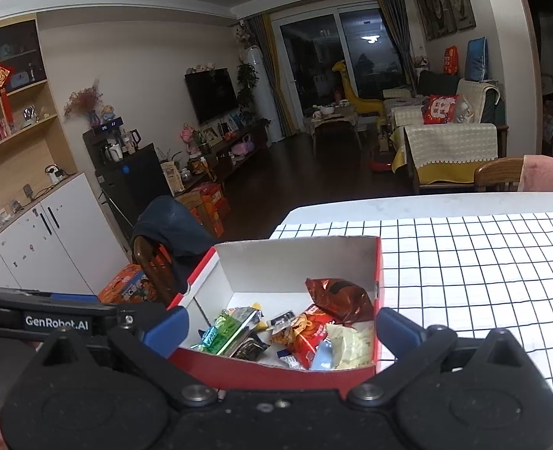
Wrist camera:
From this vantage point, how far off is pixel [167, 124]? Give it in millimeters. 2880 millimeters
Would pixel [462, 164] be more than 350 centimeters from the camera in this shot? no
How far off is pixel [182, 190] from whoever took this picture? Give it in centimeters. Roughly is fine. 259 centimeters
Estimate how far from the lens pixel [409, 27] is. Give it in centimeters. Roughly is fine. 343 centimeters
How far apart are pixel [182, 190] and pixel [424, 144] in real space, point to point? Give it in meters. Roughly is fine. 2.09 meters
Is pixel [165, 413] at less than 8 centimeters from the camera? yes
